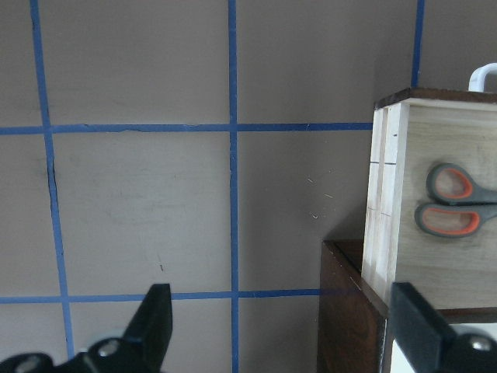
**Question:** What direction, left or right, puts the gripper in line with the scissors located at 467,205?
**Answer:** right

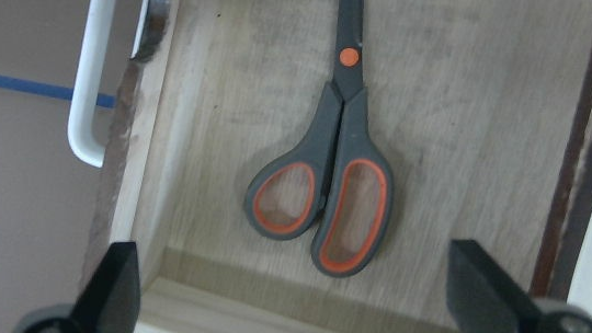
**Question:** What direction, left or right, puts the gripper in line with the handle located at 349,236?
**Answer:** right

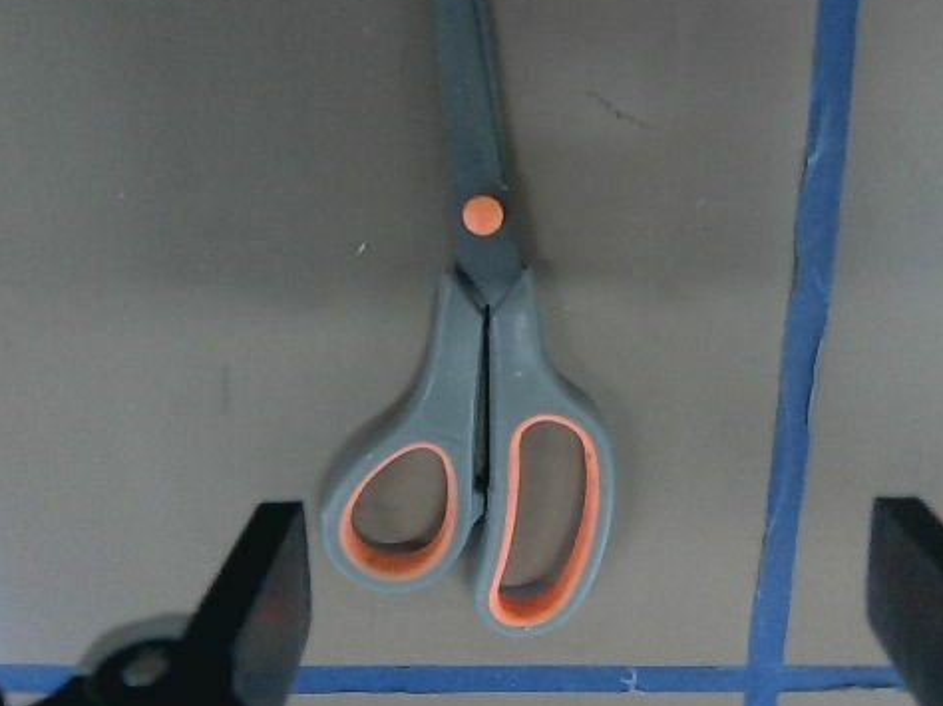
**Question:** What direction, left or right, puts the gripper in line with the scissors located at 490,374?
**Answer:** left

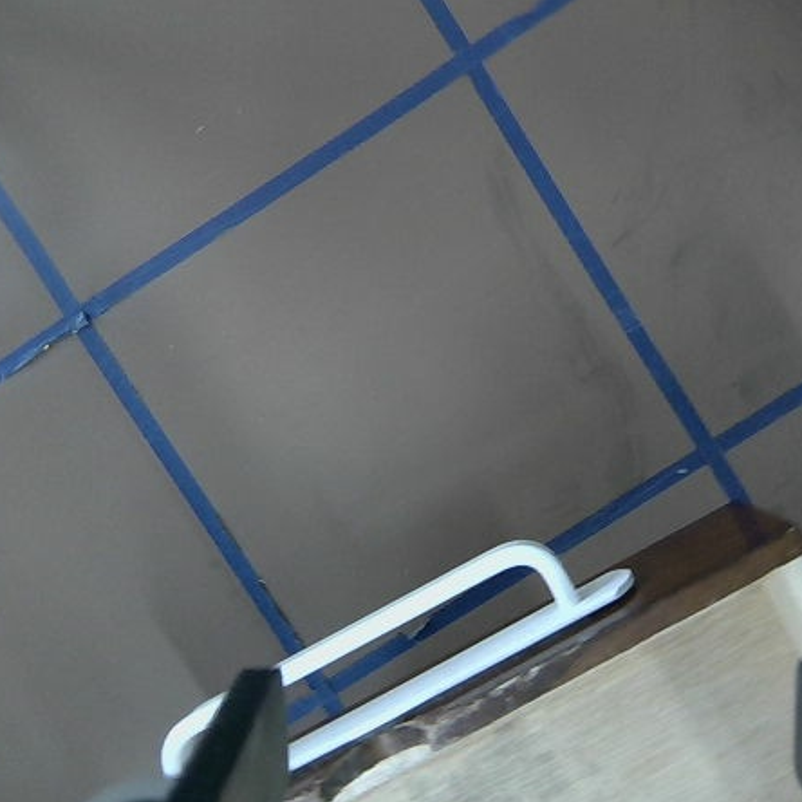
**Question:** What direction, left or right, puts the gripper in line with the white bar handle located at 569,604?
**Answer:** right

